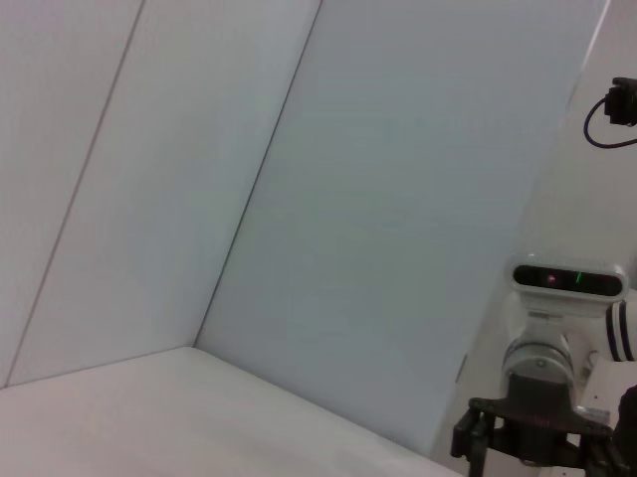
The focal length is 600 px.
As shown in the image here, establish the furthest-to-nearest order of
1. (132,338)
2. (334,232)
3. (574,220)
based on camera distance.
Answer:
(574,220), (334,232), (132,338)

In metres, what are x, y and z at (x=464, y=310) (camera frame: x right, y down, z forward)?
(0.221, 0.101, 0.885)

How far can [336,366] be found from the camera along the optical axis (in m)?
0.920

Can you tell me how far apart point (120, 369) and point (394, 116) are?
1.729 ft

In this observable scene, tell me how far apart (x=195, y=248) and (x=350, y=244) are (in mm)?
233

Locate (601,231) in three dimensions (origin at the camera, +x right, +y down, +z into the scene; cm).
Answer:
(90.7, -3.3, 192.0)

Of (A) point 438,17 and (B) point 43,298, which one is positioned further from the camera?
(A) point 438,17

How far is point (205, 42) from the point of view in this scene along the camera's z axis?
2.308 feet

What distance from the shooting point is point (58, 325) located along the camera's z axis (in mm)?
639

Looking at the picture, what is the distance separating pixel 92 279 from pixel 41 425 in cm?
16.6

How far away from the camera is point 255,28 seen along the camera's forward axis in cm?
79.6

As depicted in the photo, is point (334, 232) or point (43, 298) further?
point (334, 232)

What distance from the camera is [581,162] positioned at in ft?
6.353

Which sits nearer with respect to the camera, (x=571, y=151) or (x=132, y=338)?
(x=132, y=338)

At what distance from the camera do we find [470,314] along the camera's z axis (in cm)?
88.3

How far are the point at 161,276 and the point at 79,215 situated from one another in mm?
211

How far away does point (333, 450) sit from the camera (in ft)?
2.502

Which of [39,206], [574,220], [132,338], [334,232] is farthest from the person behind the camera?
[574,220]

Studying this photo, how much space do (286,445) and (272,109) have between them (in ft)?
1.622

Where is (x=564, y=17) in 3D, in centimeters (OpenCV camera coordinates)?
(35.8, -31.9, 86.9)

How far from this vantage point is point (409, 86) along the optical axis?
913 millimetres

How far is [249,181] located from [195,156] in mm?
185

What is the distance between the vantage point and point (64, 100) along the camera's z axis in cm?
53.5
